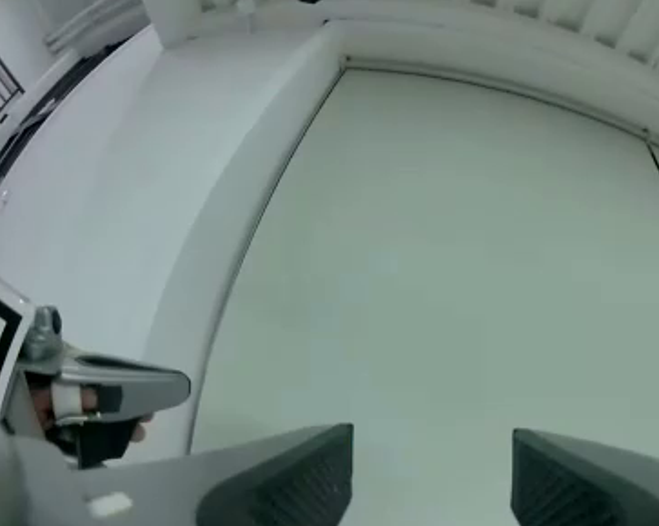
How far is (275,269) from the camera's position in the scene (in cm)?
84.4

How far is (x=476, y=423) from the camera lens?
1.723ft

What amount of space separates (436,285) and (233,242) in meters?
0.61

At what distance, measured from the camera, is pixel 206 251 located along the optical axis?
764mm

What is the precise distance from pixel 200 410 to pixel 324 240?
1.934 ft

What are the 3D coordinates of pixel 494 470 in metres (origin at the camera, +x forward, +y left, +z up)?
(0.461, -0.361, -0.506)

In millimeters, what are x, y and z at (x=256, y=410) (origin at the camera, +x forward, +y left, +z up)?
(669, 204, -364)

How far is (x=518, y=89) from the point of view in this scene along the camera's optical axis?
1.06 metres

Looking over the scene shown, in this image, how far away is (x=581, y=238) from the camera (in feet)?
2.19

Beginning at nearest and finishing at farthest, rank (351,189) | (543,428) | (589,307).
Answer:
(543,428), (589,307), (351,189)

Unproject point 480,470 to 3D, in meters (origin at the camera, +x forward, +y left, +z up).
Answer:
(0.472, -0.324, -0.502)

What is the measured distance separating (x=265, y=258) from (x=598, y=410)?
107.6 centimetres

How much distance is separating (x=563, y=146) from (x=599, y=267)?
621 mm

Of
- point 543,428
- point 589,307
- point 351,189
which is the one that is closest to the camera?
point 543,428

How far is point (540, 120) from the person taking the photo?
3.165 feet

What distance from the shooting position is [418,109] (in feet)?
3.56

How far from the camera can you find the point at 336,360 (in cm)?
68.1

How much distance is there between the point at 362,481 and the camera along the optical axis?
1.752ft

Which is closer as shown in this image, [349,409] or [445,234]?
[349,409]

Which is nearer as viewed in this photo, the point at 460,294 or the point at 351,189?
the point at 460,294

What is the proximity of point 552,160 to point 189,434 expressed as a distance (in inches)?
61.77

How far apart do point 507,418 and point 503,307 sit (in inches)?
11.99
